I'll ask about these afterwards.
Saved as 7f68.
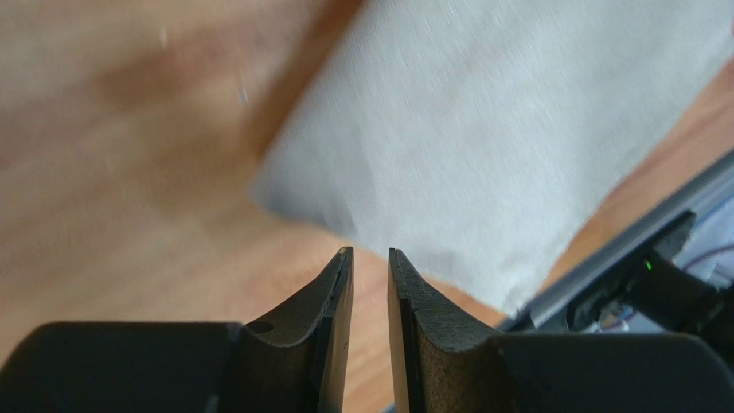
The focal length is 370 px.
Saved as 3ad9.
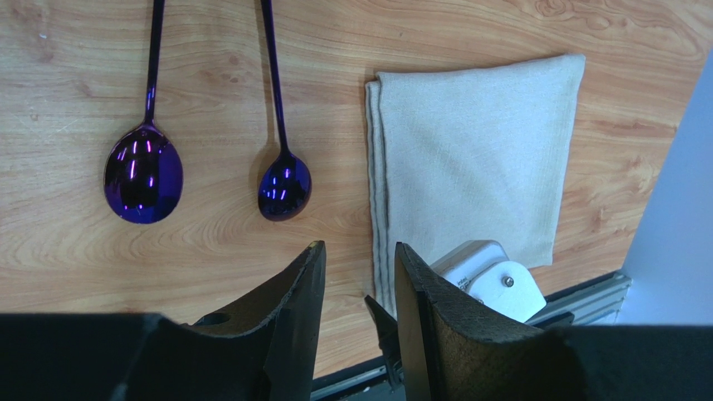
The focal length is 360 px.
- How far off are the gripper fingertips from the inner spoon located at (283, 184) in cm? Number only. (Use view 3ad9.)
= 11.0
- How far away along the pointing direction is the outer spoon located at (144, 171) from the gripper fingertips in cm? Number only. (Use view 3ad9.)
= 5.5
